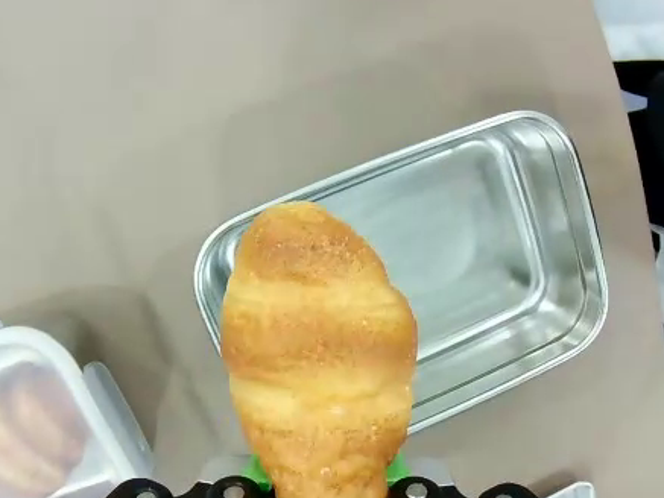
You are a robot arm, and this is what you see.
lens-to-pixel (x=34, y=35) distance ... 24.4cm
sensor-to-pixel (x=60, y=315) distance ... 27.3cm
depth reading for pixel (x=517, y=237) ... 29.6cm
